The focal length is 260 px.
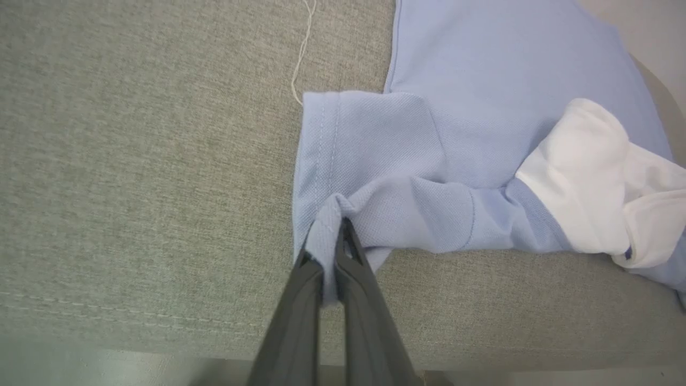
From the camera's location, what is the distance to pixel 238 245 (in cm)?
13.4

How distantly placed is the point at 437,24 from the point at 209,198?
0.189 meters

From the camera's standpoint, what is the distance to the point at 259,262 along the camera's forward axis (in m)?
0.137

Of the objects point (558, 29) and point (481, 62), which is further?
point (558, 29)

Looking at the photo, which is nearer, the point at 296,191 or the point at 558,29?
the point at 296,191

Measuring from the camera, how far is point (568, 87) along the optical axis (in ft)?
0.750

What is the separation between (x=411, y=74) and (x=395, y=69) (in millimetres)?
12

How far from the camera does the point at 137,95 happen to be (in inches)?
4.92

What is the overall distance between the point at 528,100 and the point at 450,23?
0.087 meters

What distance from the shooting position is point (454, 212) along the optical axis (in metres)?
0.139

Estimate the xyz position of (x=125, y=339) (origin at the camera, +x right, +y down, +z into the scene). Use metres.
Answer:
(-0.103, 0.074, 0.122)

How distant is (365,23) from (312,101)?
8.5 cm

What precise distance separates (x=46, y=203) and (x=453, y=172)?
21.1 centimetres

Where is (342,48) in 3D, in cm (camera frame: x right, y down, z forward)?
(0.1, -8.5, 16.2)

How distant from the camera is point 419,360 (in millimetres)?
162

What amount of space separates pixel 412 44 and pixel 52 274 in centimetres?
23.3

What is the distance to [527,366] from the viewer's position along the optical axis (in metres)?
0.194

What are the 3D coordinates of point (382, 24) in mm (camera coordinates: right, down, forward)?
(28, -109, 176)

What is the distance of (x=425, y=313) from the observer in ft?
0.543

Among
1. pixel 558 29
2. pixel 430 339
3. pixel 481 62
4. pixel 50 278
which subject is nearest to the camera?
pixel 50 278

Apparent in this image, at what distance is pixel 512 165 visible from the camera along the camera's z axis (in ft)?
0.606

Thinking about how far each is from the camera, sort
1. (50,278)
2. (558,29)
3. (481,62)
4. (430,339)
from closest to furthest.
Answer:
(50,278) → (430,339) → (481,62) → (558,29)

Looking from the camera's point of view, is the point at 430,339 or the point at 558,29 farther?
the point at 558,29
